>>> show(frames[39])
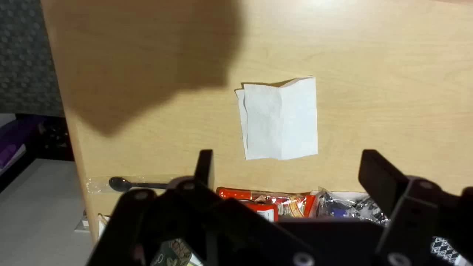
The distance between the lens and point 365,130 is 49.7 cm.
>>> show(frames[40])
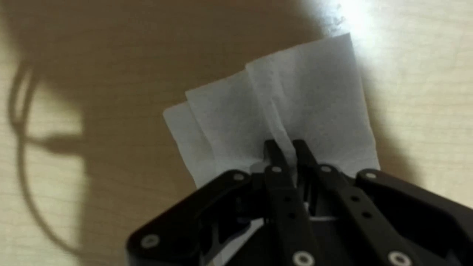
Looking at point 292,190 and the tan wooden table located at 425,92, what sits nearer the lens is point 292,190.
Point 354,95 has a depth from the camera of 16.3 cm.
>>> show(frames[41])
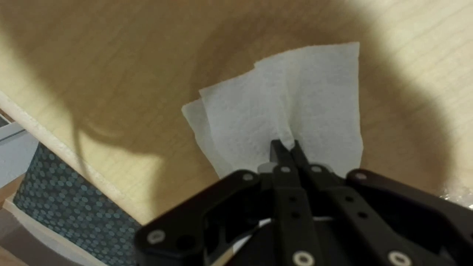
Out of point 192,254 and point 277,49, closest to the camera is point 192,254.
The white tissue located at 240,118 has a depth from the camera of 17.8 cm.
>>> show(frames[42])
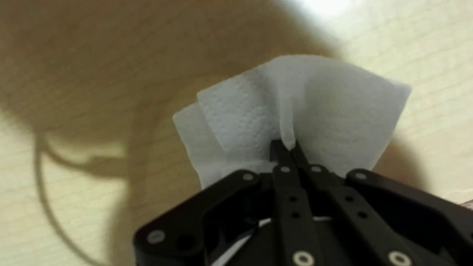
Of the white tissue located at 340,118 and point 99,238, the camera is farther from point 99,238.
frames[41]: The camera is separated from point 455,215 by 9.4 cm.
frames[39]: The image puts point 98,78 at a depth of 44.8 cm.
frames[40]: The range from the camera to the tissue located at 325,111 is 16.5 cm.
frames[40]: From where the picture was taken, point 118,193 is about 18.4 cm away.
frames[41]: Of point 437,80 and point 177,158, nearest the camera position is point 437,80.
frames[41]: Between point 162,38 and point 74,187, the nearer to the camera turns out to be point 162,38.
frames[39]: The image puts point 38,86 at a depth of 114.0 cm.
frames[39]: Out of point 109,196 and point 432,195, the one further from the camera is point 109,196.
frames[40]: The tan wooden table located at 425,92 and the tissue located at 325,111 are 6.4 cm apart.
